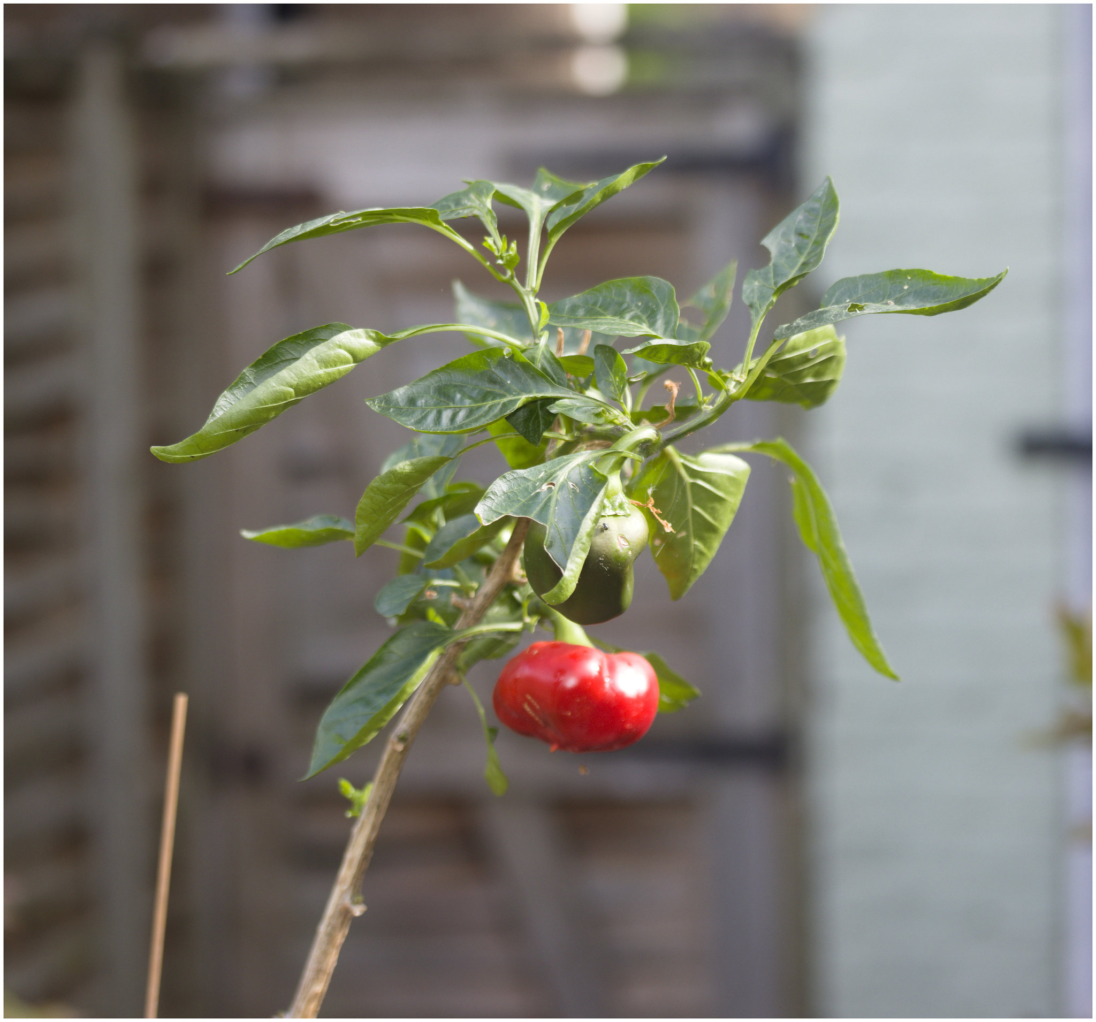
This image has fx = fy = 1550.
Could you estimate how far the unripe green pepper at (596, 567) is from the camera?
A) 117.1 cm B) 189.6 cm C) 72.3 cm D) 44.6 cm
D
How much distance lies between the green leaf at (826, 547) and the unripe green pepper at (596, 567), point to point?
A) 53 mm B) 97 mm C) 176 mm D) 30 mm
B
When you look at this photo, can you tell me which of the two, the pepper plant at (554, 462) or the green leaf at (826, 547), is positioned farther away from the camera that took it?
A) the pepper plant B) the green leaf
B
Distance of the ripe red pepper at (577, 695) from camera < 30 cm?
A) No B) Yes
A
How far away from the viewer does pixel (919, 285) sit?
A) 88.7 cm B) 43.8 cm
B
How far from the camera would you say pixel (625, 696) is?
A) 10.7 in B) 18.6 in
B
